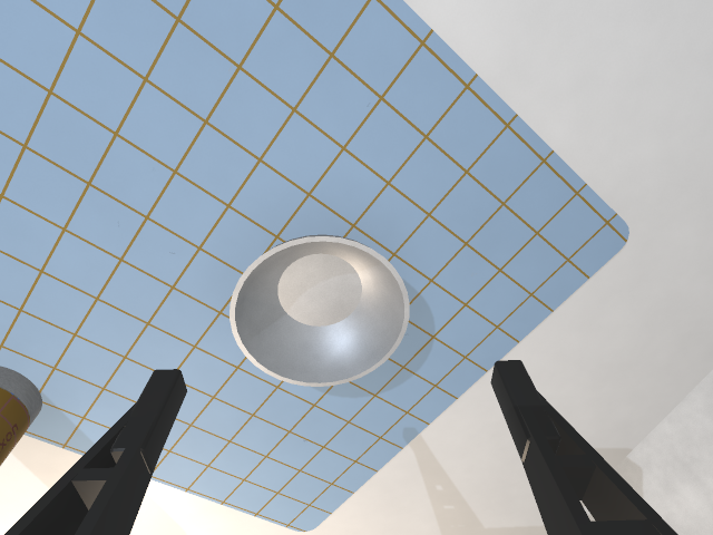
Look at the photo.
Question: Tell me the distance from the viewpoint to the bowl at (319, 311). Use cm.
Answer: 27.9 cm

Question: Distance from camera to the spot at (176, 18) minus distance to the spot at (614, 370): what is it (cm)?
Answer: -13.9 cm

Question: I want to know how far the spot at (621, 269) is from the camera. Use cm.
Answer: 29.5 cm

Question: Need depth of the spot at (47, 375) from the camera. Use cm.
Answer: 28.5 cm

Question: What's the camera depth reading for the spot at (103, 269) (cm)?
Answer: 25.4 cm

